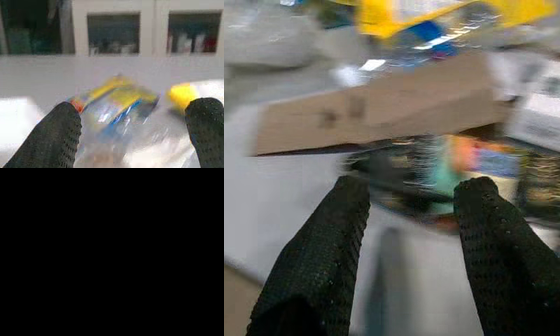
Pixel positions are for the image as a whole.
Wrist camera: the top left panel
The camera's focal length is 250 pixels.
Operator: Distance of point (162, 99) from the lens? Measure in cm.
Robot: 42.2 centimeters.
Operator: Distance of the snack bag at (113, 98) from the lens? Measure in cm.
Robot: 32.2 centimeters.
Operator: Distance of point (182, 38) from the lens? Measure in cm.
Robot: 119.7 centimeters.
